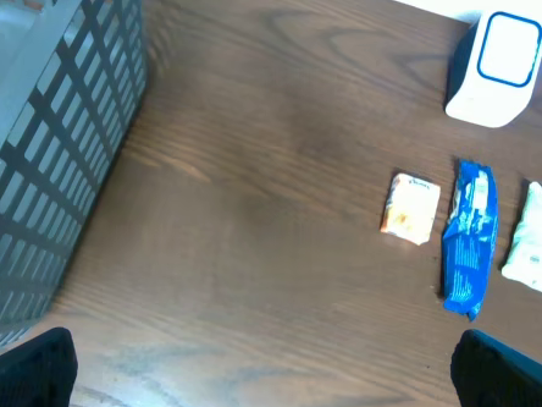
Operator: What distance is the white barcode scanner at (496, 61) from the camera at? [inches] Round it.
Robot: 19 inches
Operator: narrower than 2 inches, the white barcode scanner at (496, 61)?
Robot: no
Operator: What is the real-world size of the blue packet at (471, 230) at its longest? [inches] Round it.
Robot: 7 inches
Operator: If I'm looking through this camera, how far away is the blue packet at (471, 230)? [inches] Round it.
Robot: 19 inches
